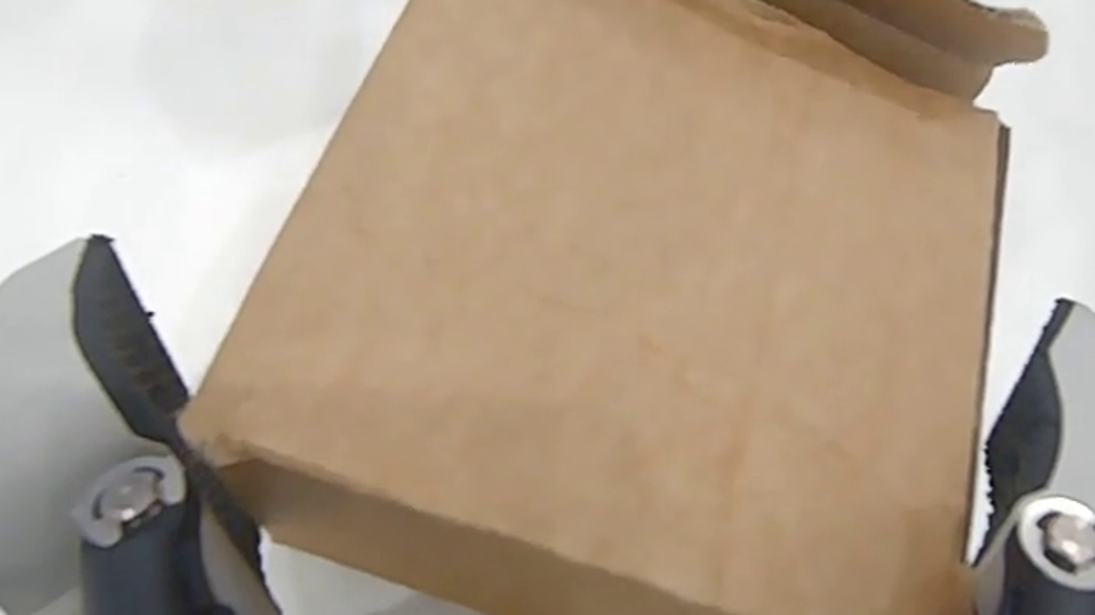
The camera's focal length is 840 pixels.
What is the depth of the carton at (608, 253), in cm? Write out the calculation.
Physical span ≈ 8.2 cm
Edge pixels: (342, 121), (978, 438)
Span in the image = √((978 - 342)² + (438 - 121)²) = 711 px
Distance from the camera = focal length · physical span / span in the image = 840 · 8.2 / 711 = 9.7 cm
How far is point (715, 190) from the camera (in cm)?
10.2
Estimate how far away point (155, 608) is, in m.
0.071
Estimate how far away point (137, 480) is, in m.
0.079
